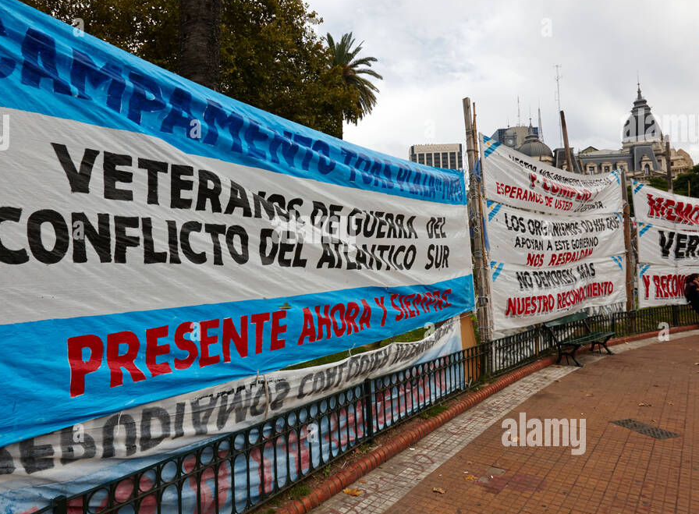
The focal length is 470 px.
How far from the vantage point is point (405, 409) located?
571cm

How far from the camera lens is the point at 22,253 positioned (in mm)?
2343

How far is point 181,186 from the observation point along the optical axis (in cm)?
323

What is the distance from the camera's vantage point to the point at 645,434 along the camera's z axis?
18.7 feet

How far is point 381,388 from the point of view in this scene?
523cm

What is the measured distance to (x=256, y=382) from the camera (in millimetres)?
3671

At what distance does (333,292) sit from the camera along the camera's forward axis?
456 centimetres

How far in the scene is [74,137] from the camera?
8.71 feet

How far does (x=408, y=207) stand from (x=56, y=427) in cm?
463

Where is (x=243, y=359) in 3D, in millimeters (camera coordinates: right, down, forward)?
(-827, 787, 3520)

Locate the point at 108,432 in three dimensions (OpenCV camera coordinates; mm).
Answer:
(-1454, 1054, 2676)

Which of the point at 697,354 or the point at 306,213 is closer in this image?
the point at 306,213

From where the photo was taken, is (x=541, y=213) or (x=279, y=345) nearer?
(x=279, y=345)

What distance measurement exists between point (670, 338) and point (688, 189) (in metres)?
40.1

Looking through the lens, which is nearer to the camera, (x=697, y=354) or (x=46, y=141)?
(x=46, y=141)

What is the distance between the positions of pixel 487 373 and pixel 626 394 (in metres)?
1.99

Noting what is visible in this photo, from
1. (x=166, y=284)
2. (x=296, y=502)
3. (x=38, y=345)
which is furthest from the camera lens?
(x=296, y=502)

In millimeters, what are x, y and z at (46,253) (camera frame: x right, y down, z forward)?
(-1673, -22, 2450)

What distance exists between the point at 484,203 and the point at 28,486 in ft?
22.8

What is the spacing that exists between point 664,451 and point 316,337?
3.97m

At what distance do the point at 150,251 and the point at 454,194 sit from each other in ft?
17.5

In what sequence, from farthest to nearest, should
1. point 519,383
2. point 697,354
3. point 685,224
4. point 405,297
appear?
point 685,224 → point 697,354 → point 519,383 → point 405,297

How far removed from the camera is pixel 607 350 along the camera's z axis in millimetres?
10572
